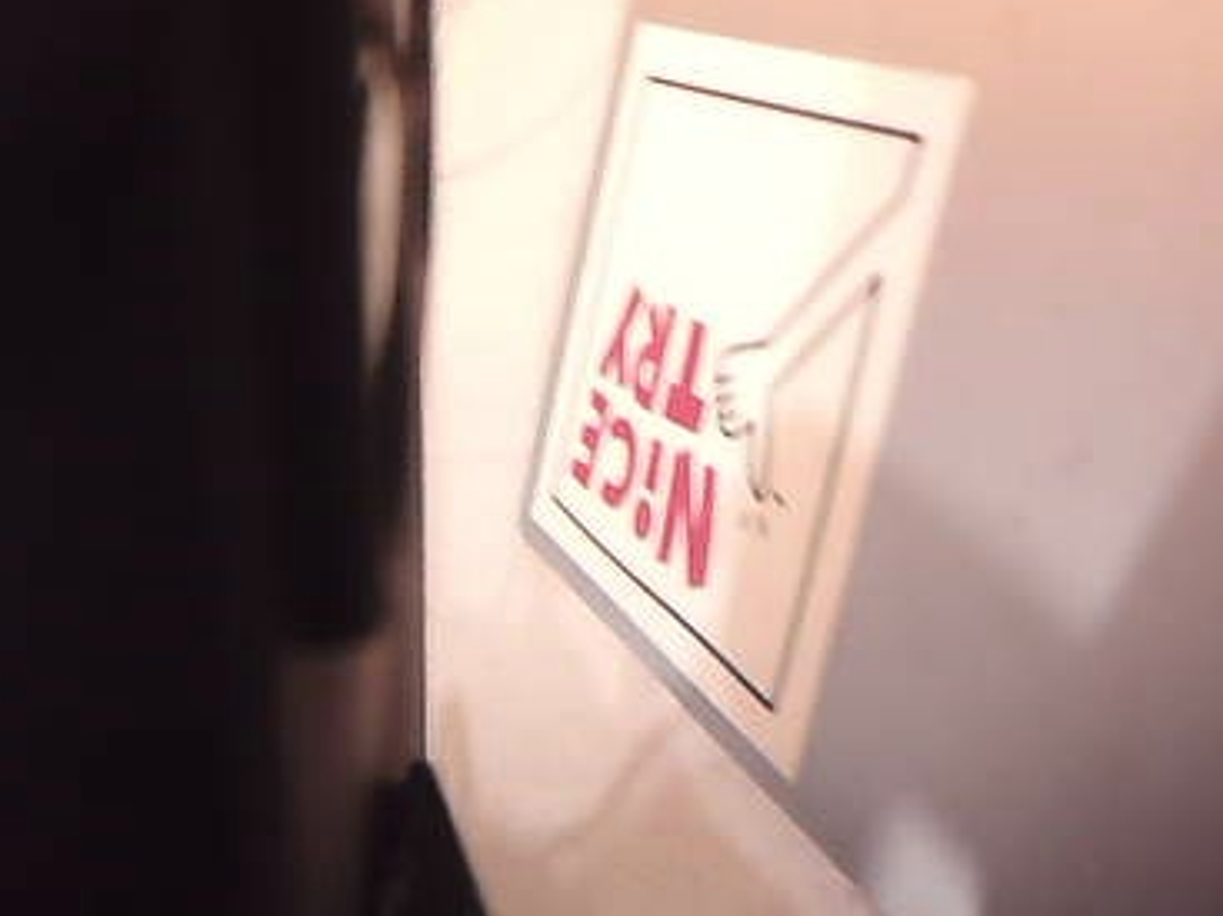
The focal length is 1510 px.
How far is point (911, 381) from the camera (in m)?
0.18
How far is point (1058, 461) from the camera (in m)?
0.16
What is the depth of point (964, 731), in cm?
16.5
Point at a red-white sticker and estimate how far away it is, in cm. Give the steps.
Pixel: (738, 401)
Opposite edges: (650, 654), (806, 55)
Size in the image = √((806 - 650)² + (654 - 55)²) = 619 px
True size ≈ 9.2 cm
Depth = focal length × true size / size in the image = 1510 × 9.2 / 619 = 22.4 cm
